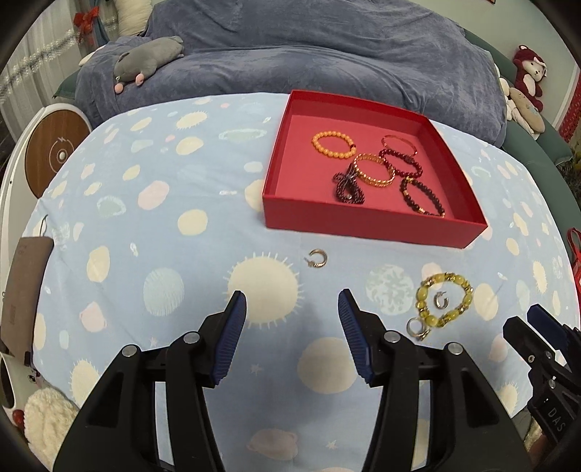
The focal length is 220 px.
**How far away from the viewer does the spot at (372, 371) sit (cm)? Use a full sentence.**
Along the camera's viewing axis, the spot at (372, 371) is 6 centimeters out.

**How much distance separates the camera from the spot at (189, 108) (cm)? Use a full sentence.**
The camera depth at the spot at (189, 108) is 37 centimeters.

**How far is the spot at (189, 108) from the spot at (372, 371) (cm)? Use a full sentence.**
From the spot at (189, 108) to the spot at (372, 371) it is 50 centimeters.

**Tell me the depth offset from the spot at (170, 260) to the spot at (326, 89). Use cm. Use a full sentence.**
The camera's distance to the spot at (326, 89) is greater than its distance to the spot at (170, 260) by 50 centimeters.

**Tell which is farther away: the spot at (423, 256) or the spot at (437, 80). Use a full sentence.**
Comparing how far the spot at (423, 256) and the spot at (437, 80) are from the camera, the farther is the spot at (437, 80).

